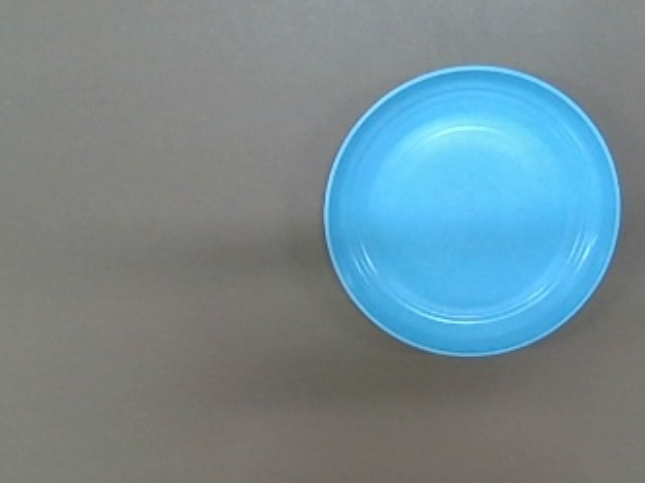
> Find the real distance, not the image one, between the spot at pixel [523, 6] and the spot at pixel [419, 295].
204 millimetres
> How far does the camera sit from the spot at pixel [47, 371]?
582 millimetres
> In this image, which is closer: the spot at pixel [18, 378] or the spot at pixel [523, 6]?
The spot at pixel [523, 6]
> the depth at the spot at pixel [447, 345]?
528 millimetres
> Determine the distance from the spot at pixel [18, 378] to the spot at pixel [94, 297].
94 millimetres
> I want to know how far the spot at pixel [174, 100] is from the camera.
531 millimetres
> Tell me if the spot at pixel [419, 295] is nearer to the camera than 1300 millimetres.
Yes
